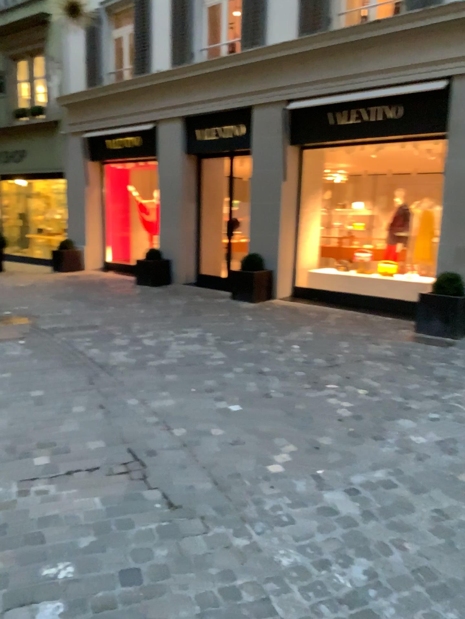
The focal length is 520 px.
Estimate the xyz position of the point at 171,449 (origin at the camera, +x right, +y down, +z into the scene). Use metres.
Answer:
(-0.35, 0.86, 3.01)

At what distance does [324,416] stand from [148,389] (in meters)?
1.39

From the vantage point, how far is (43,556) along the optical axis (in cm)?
202

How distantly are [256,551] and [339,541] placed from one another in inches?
14.0

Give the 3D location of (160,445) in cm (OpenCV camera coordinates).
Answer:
(-43, 84, 307)

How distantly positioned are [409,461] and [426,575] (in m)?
0.96

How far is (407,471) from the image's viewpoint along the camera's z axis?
110 inches

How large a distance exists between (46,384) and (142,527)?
214 cm

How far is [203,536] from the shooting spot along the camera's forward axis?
2188mm

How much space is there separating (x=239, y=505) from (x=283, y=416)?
1173mm

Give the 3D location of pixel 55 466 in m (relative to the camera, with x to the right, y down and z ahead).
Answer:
(-0.93, 0.87, 2.74)

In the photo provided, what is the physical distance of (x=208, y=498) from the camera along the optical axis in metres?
2.49

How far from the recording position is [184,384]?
4.19 metres

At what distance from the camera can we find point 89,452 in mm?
2932

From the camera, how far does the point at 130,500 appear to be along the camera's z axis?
2443mm

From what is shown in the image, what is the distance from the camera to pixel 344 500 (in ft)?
8.14

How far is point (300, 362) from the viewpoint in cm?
485
